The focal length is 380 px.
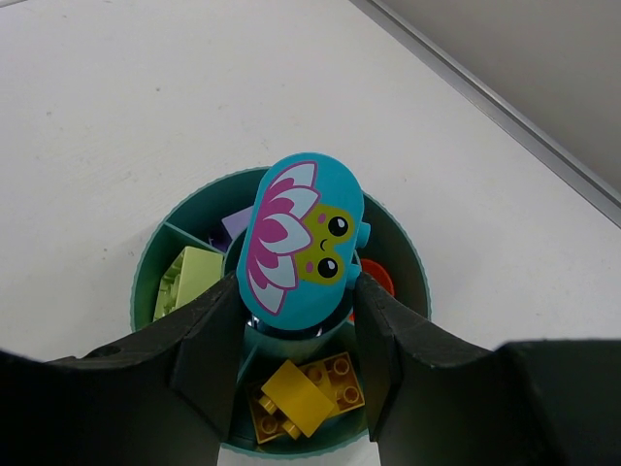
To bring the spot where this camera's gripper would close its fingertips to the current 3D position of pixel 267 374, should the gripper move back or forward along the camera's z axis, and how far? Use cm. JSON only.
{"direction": "forward", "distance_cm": 4.3}

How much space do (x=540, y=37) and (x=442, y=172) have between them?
0.20 meters

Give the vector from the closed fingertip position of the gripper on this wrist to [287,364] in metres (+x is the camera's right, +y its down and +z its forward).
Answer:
(-0.007, 0.044, 0.033)

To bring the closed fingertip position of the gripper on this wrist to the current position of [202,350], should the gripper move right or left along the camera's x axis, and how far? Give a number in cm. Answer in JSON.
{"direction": "left", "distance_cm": 2.1}

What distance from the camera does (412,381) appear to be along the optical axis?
61mm

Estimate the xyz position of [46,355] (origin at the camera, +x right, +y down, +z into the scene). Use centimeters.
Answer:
(-17.3, 7.6, 24.3)

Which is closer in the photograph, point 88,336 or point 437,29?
point 88,336

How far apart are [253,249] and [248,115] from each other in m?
0.26

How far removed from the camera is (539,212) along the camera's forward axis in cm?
35.8

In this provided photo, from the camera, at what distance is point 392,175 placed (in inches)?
13.78

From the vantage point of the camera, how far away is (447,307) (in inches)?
11.84

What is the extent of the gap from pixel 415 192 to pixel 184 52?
26.8cm

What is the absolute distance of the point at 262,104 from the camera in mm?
364

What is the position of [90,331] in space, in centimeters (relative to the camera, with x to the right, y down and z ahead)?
(-15.0, 6.2, 25.3)

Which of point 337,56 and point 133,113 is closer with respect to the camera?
point 133,113

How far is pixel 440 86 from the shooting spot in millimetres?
414

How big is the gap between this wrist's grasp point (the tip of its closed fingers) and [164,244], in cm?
8.7

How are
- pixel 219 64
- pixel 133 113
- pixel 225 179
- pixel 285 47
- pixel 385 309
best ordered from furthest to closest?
1. pixel 285 47
2. pixel 219 64
3. pixel 133 113
4. pixel 225 179
5. pixel 385 309

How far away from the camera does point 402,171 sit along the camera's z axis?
13.94 inches

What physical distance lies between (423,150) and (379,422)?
12.61 inches

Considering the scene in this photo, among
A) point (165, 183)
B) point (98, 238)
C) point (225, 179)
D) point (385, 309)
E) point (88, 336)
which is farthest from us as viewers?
point (165, 183)

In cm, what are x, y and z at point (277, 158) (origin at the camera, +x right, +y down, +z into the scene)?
(-3.2, -7.1, 33.9)

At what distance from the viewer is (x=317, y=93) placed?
38.1cm

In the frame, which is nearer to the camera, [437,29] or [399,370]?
[399,370]

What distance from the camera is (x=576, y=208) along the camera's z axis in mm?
367

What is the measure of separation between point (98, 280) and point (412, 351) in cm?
26.2

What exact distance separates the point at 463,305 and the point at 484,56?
0.32 metres
